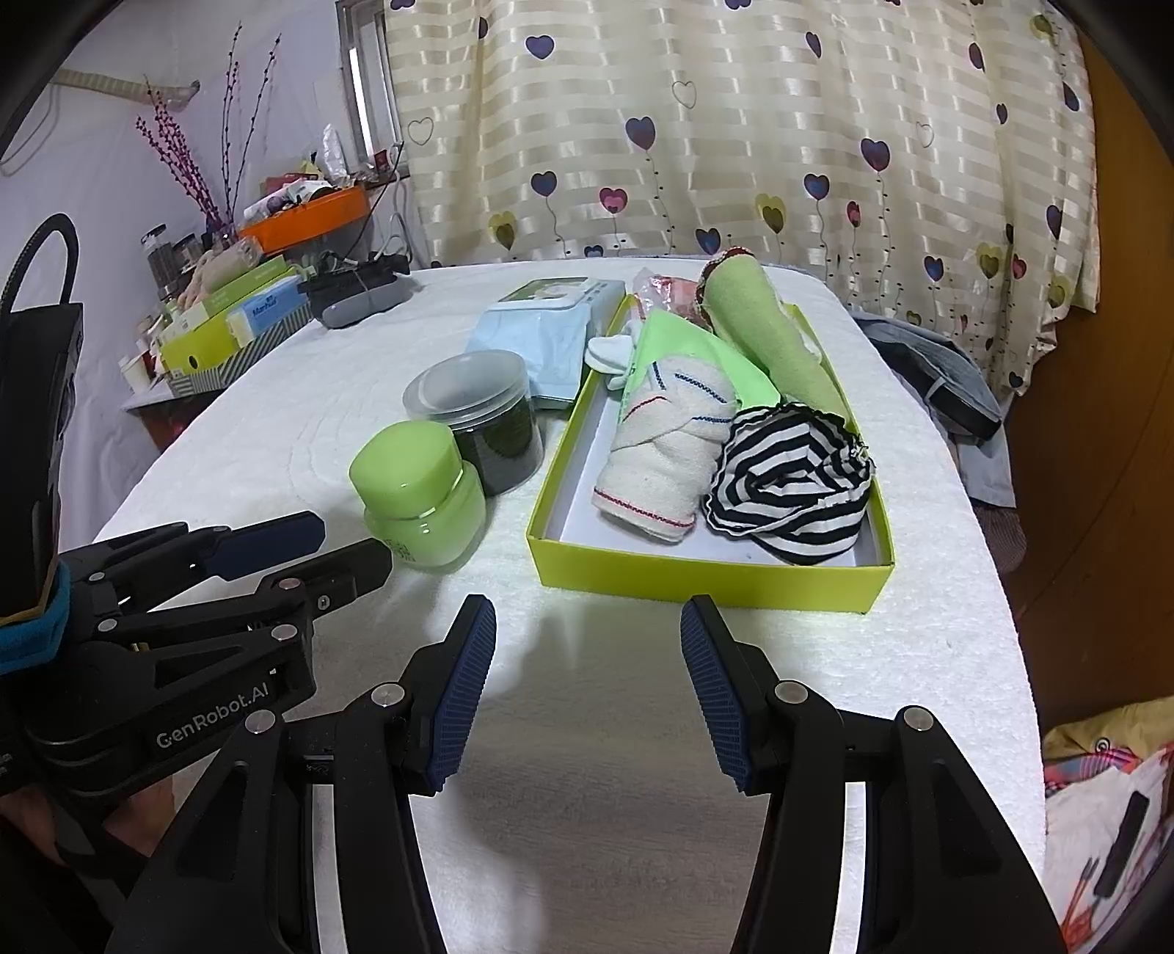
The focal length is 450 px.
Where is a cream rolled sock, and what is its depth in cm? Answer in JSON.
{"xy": [667, 456], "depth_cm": 17.7}
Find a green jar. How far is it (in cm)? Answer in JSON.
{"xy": [422, 492], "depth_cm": 18.0}
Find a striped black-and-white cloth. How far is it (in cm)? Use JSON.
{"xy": [792, 483], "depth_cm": 17.7}
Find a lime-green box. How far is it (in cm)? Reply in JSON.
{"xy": [697, 579], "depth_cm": 17.0}
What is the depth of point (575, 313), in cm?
27.4
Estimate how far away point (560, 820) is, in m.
0.12
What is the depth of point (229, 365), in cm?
49.4
